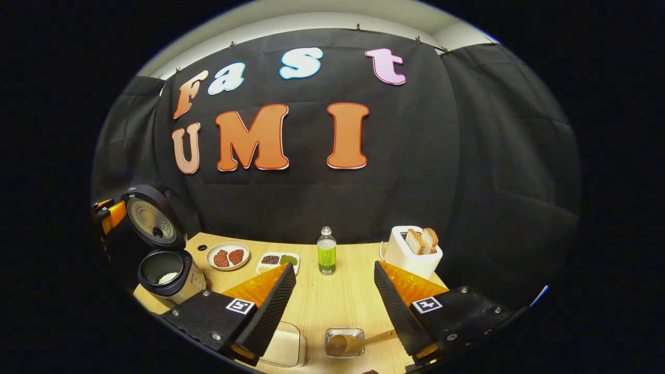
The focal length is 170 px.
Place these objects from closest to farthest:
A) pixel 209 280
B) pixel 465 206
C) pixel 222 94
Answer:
pixel 209 280 → pixel 222 94 → pixel 465 206

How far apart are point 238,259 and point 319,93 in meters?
0.87

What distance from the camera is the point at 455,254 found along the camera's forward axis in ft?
2.07

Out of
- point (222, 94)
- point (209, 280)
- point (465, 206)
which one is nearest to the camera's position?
point (209, 280)

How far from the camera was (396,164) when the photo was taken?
2.264 ft

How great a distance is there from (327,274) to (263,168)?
1.785 ft

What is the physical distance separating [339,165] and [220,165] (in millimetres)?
549

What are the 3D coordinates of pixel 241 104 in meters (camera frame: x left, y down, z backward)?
(0.411, -0.432, -0.564)

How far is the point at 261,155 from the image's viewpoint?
0.65 m

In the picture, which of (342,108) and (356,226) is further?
(356,226)

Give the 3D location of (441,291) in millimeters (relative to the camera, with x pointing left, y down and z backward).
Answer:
(-73, 78, -76)

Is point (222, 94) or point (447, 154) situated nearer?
point (222, 94)

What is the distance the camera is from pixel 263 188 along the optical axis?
696 mm

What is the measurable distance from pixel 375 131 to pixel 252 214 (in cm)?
70.9

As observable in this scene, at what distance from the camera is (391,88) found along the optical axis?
23.78 inches

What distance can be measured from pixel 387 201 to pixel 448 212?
38.9cm

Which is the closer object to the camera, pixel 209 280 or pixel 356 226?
pixel 209 280

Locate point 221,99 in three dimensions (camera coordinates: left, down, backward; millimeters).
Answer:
(522, -480, -530)

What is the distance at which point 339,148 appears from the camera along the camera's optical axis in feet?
2.19

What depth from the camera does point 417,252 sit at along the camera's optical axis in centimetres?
40.4

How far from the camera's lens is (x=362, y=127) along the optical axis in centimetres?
64.9

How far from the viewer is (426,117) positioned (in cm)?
63.9

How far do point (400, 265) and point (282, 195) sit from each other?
0.56 m
